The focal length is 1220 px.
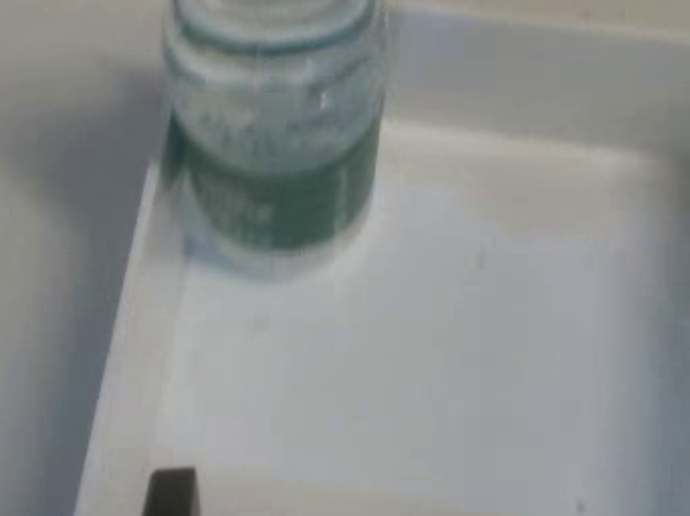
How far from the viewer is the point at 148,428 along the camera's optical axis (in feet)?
1.29

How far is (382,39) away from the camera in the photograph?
0.32 m

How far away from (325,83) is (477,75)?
114 mm

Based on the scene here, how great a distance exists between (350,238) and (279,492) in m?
0.09

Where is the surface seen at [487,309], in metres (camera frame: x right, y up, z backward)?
(0.048, -0.018, -0.420)

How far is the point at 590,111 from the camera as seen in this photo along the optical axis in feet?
1.39

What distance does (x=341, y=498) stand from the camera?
394 mm

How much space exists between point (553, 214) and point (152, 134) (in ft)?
0.47

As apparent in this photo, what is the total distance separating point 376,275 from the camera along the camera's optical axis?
0.42 meters

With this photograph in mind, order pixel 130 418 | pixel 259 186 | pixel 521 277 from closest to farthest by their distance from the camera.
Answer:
pixel 259 186 < pixel 130 418 < pixel 521 277

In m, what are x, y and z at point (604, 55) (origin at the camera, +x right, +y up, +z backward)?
(0.080, 0.063, -0.393)

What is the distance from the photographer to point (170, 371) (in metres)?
0.41

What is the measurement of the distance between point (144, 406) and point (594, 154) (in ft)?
0.59

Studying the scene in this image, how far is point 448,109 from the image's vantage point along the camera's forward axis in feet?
1.42

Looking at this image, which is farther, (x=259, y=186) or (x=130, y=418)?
(x=130, y=418)

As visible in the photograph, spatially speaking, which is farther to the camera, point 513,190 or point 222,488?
point 513,190

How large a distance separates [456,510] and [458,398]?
0.04 meters

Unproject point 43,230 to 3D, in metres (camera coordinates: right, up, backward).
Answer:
(-0.106, 0.010, -0.424)

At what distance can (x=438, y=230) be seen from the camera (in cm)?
42.9

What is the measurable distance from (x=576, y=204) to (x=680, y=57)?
0.07 meters

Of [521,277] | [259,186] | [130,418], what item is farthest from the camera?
[521,277]

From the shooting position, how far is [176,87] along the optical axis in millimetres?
316
